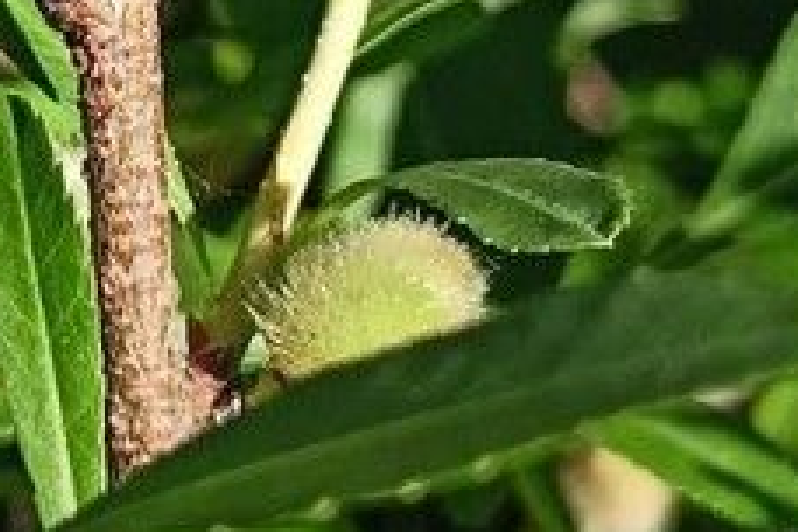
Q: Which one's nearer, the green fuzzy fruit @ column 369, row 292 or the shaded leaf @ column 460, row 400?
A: the shaded leaf
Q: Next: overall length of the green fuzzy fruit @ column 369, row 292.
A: ~14 millimetres
